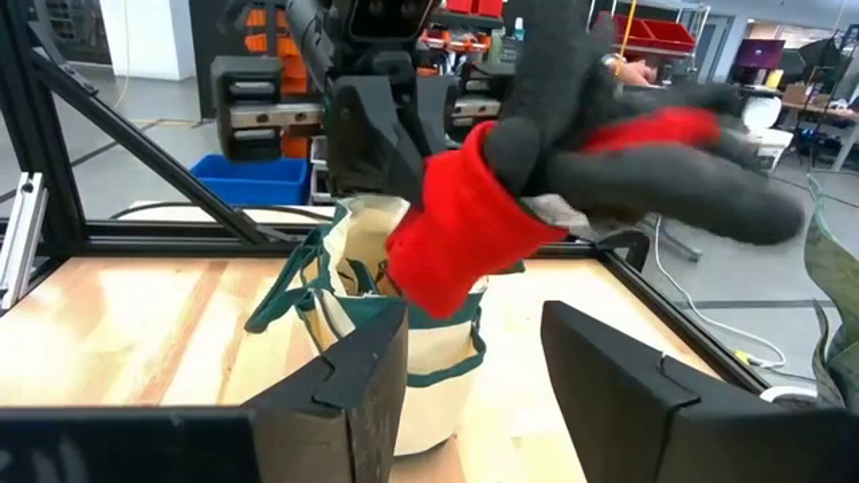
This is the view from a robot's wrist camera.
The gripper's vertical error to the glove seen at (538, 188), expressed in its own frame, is 18 mm up.
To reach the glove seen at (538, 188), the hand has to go right.
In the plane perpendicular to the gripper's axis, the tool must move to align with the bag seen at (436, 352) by 8 mm left and 95 mm down.
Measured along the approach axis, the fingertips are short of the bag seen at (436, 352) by 123 mm.
